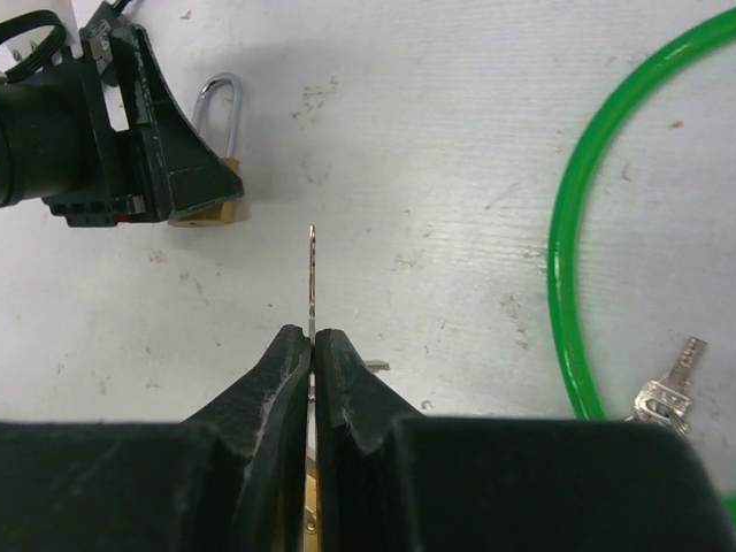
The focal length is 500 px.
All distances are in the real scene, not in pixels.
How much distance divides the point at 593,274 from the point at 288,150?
0.201m

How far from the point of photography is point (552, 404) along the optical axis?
0.258 m

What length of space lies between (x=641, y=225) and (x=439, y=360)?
0.391 ft

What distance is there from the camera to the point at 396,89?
0.305 metres

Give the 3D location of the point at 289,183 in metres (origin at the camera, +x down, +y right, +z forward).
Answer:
(-0.062, -0.054, 0.333)

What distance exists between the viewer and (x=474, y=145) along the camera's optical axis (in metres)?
0.283

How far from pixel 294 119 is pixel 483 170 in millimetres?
134

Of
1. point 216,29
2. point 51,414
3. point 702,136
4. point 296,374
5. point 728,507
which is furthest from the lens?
point 51,414

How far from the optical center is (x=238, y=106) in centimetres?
35.4

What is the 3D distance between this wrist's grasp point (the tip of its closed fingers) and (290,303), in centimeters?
18.1

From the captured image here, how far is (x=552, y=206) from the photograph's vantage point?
0.264 meters

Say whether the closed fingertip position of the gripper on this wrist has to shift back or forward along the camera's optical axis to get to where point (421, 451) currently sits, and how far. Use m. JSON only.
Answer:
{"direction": "back", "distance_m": 0.115}

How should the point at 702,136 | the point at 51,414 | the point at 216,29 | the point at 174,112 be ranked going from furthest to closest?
the point at 51,414, the point at 216,29, the point at 174,112, the point at 702,136

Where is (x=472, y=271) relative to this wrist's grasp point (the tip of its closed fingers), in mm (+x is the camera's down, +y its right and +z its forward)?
(-20, 73, 130)

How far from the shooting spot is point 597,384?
9.84 inches

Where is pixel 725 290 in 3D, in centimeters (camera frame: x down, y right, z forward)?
(0.6, 15.6, 23.3)

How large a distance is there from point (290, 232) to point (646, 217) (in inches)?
7.90

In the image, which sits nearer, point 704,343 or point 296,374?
point 296,374

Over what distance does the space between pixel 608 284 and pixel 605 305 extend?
0.010m

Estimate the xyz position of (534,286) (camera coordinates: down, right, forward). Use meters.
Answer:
(0.006, 0.085, 0.265)

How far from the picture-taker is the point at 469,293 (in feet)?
0.913

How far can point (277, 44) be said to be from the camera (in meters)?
0.344

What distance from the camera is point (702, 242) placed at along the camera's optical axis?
238 millimetres

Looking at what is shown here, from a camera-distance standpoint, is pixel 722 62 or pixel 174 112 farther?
pixel 174 112

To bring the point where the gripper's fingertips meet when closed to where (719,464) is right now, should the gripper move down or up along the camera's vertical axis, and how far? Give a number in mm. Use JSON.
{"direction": "down", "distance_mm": 63}

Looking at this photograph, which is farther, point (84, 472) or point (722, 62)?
point (722, 62)

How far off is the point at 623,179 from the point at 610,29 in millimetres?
77
